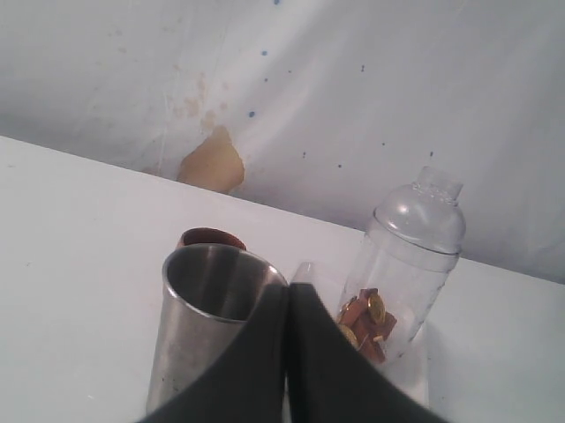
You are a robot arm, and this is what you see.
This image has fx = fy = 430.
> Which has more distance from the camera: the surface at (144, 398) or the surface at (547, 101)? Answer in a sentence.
The surface at (547, 101) is the more distant one.
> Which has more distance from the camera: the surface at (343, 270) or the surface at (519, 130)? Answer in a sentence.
The surface at (519, 130) is the more distant one.
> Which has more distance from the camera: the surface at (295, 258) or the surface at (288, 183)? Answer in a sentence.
The surface at (288, 183) is the more distant one.
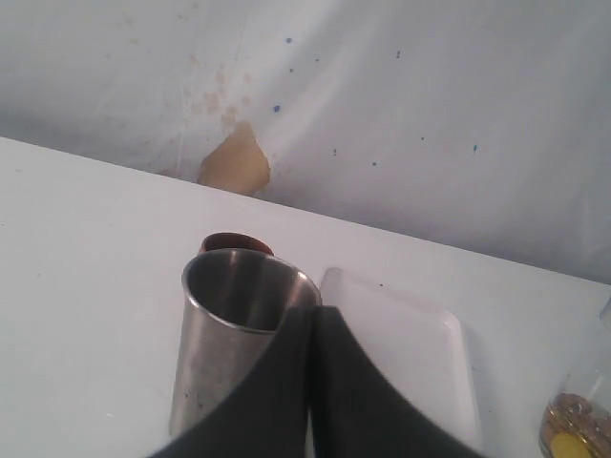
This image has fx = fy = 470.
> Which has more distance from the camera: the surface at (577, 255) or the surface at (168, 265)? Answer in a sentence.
The surface at (577, 255) is the more distant one.
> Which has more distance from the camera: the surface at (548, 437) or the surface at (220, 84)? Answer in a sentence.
The surface at (220, 84) is the more distant one.
